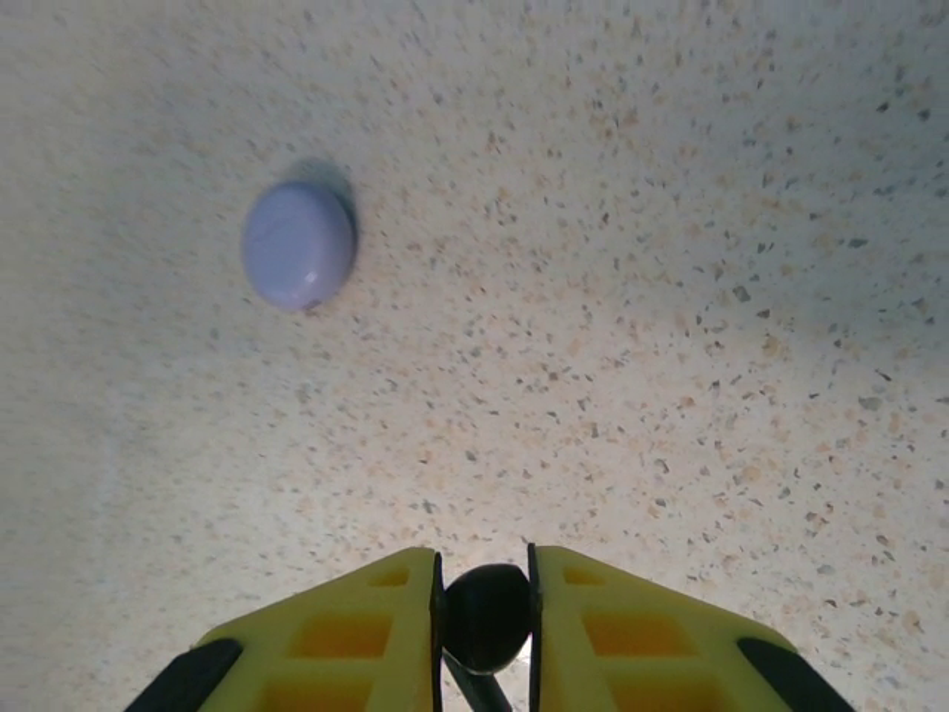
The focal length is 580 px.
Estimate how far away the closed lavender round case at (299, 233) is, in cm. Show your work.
True size ~ 4.7 cm
Edge pixels: (299, 181), (299, 309)
Size in pixels = 309 - 181 = 128 px
Distance = focal length * true size / size in pixels = 580 * 4.7 / 128 = 21.3 cm
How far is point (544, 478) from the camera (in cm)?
18.4
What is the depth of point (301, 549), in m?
0.240
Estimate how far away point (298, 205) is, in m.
0.211
